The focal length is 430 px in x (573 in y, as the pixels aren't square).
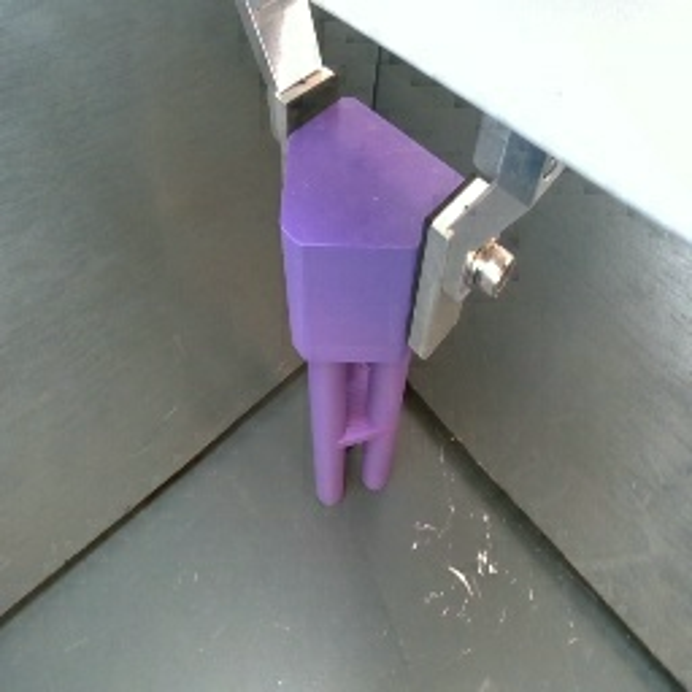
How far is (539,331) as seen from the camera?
0.721 feet

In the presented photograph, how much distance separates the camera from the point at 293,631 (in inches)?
7.99

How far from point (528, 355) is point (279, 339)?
0.468 ft

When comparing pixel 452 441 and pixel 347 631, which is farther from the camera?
pixel 452 441

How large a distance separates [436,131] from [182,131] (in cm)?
15.3

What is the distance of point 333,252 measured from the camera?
0.455 feet

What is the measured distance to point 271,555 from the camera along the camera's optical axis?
0.724 ft

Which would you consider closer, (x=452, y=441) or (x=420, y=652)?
(x=420, y=652)

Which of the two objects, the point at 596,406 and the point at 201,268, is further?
the point at 201,268

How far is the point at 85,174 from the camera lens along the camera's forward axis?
21.3cm

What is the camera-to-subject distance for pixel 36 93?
0.667 feet

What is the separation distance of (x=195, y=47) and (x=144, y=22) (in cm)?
2.7

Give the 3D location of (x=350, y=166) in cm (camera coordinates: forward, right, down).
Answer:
(15.6, 0.5, -5.1)

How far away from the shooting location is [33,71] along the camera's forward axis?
7.98 inches

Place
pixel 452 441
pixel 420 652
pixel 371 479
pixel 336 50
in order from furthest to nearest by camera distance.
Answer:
1. pixel 336 50
2. pixel 452 441
3. pixel 371 479
4. pixel 420 652

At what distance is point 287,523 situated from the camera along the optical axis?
0.753ft

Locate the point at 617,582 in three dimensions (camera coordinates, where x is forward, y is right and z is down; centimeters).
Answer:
(19.2, 12.9, 8.0)

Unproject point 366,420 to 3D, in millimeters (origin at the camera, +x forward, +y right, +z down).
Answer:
(199, 13, 25)

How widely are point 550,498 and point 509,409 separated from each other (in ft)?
0.12

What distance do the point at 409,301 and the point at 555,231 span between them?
117 millimetres

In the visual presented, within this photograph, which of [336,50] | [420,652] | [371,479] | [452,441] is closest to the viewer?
[420,652]

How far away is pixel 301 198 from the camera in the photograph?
14.7 cm

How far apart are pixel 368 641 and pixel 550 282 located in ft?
0.54
